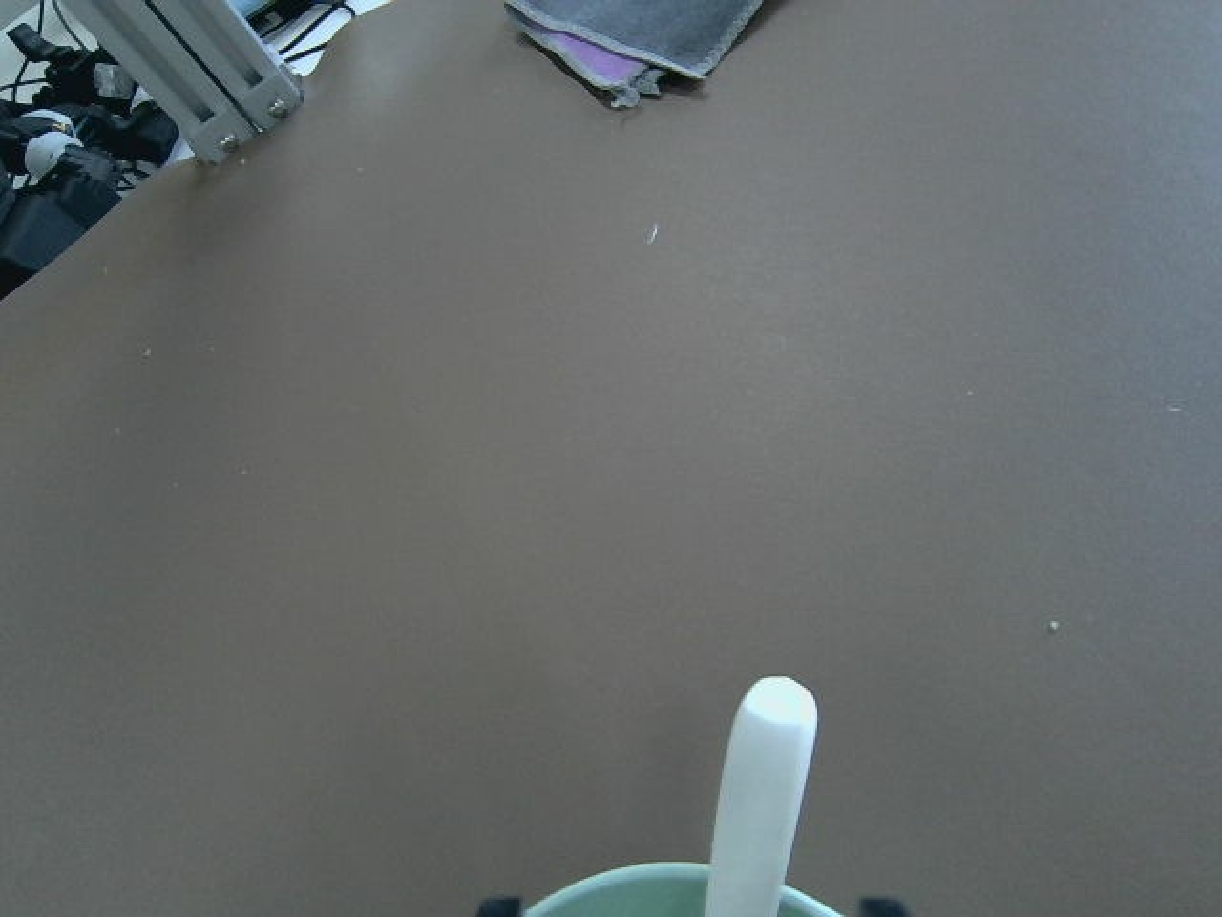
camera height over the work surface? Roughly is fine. approximately 26 cm
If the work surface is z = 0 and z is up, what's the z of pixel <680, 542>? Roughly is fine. approximately 0 cm
